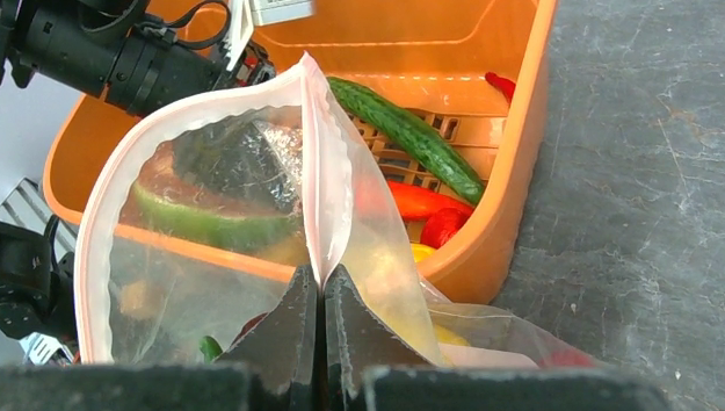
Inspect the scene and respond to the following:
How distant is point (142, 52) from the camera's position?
295mm

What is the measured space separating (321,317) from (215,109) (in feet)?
0.38

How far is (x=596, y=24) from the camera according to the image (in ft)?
1.57

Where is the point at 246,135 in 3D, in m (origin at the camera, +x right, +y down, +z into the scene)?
(-0.045, -0.027, 0.191)

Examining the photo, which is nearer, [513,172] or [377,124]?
[513,172]

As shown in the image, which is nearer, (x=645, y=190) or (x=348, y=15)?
(x=645, y=190)

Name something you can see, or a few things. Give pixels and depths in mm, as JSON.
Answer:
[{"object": "cucumber", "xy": [407, 135], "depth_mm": 437}]

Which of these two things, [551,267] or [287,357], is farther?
[551,267]

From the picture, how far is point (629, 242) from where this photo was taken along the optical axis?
0.38m

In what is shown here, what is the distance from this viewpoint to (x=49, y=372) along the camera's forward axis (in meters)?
0.03

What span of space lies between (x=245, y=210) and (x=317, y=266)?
3.00 inches

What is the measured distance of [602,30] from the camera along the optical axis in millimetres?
473

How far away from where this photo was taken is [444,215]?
0.36 m

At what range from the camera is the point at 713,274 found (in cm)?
35.0

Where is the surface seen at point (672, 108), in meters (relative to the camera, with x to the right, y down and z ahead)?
(0.246, -0.077, 0.416)

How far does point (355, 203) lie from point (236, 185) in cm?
6.8

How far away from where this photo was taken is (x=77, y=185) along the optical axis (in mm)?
409

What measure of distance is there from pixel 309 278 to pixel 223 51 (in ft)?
0.76
